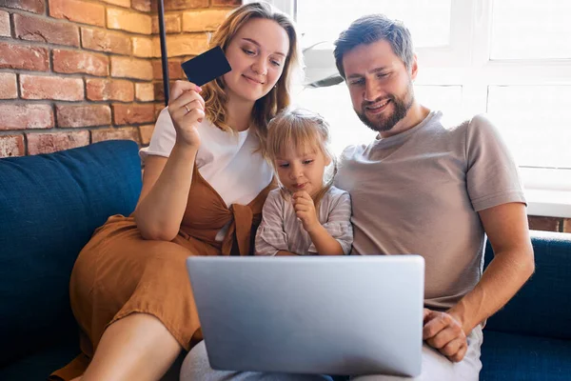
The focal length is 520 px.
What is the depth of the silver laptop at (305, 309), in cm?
82.5
